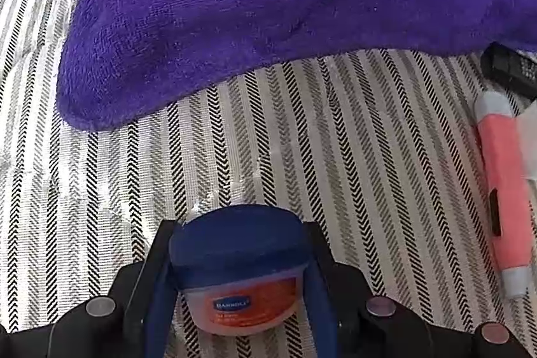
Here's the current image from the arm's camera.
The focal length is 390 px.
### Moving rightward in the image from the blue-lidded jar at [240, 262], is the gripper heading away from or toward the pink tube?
toward

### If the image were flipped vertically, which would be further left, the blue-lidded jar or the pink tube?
the blue-lidded jar

